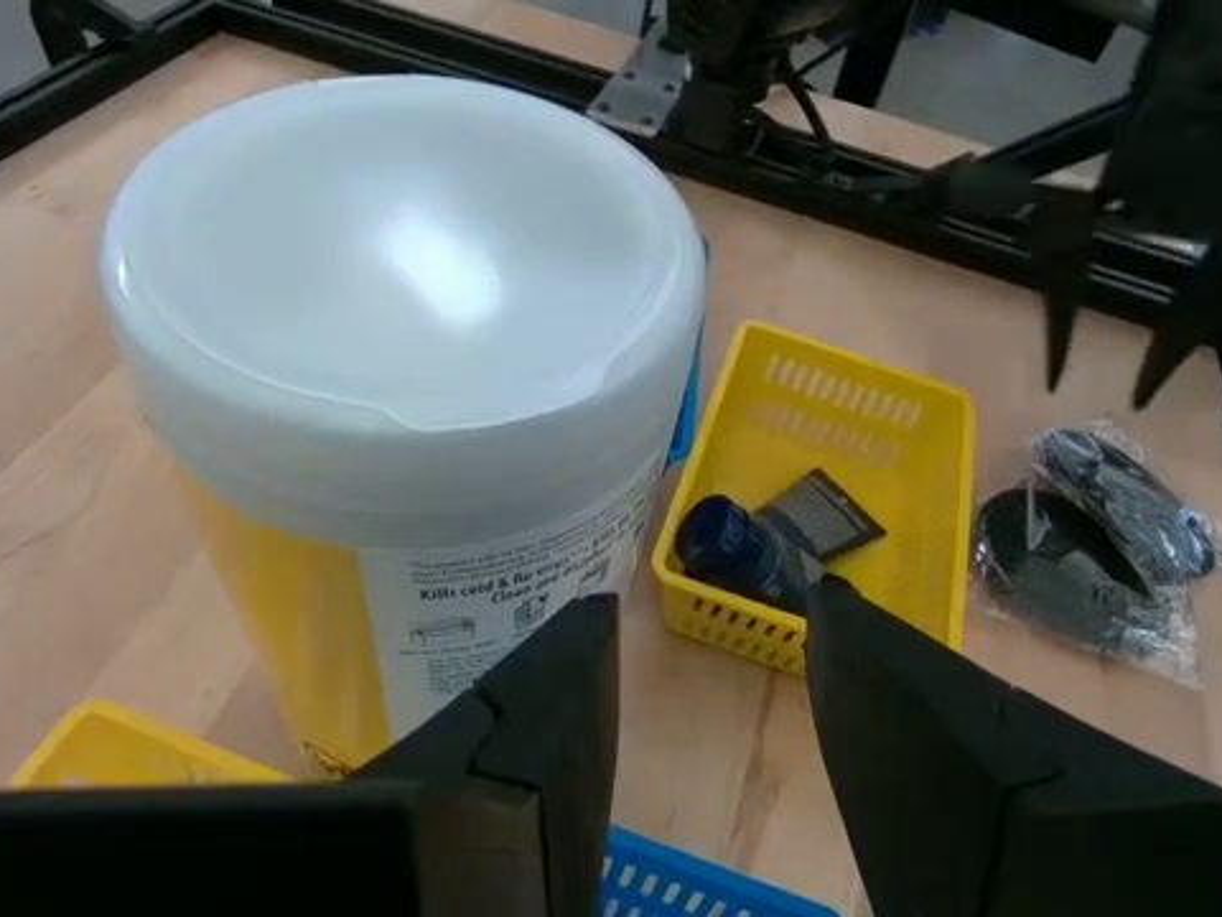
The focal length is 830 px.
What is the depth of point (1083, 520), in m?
0.401
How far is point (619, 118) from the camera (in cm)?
55.3
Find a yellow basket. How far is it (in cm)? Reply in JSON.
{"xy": [813, 408], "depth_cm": 39.7}
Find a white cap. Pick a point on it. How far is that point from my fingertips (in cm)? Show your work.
Where the fingertips would meet: pixel (706, 612), depth ≈ 11.0 cm
White cap: pixel (400, 263), depth ≈ 13.9 cm
Ahead = object depth - fingertip depth = 13.9 - 11.0 = 2.9 cm
Right of the fingertips ≈ -4.9 cm
Down from the fingertips ≈ -5.3 cm
Straight-line distance = √(ahead² + right² + down²) = √(2.9² + (-4.9)² + (-5.3)²) = 7.8 cm
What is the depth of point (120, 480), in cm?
34.5
